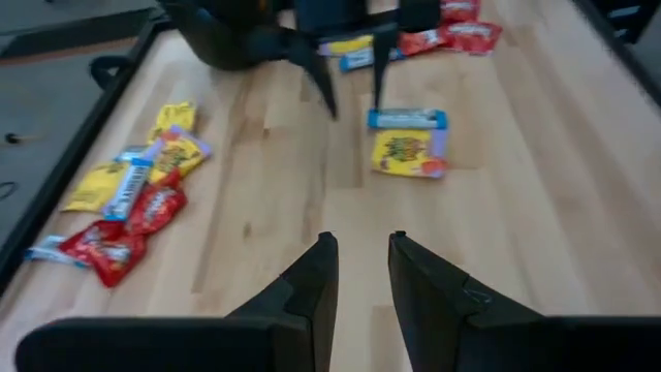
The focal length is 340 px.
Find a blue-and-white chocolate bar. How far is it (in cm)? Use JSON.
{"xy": [388, 118], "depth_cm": 40.4}
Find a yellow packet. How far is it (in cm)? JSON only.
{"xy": [95, 190], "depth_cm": 42.7}
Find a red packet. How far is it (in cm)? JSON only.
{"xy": [161, 202], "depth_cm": 38.4}
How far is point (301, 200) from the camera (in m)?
0.371
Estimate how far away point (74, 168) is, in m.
0.468
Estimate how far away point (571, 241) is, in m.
0.293
